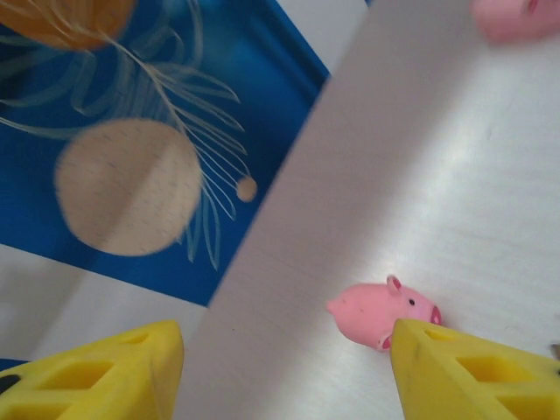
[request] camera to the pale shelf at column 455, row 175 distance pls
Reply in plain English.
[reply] The range from the camera to the pale shelf at column 455, row 175 is 7 in.
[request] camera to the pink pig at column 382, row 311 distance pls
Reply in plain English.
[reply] The range from the camera to the pink pig at column 382, row 311 is 6 in.
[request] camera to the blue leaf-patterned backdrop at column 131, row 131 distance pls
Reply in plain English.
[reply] The range from the camera to the blue leaf-patterned backdrop at column 131, row 131 is 15 in.
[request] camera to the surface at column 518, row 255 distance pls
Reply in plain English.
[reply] The range from the camera to the surface at column 518, row 255 is 6 in.
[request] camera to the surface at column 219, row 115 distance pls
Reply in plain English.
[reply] The range from the camera to the surface at column 219, row 115 is 18 in.
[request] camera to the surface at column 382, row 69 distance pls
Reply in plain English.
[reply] The range from the camera to the surface at column 382, row 69 is 10 in.
